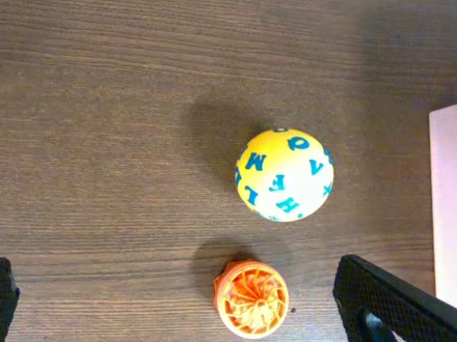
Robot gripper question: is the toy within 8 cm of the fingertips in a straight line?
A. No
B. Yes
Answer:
A. No
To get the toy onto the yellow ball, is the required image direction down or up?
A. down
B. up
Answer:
B. up
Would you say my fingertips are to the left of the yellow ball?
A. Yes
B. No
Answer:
A. Yes
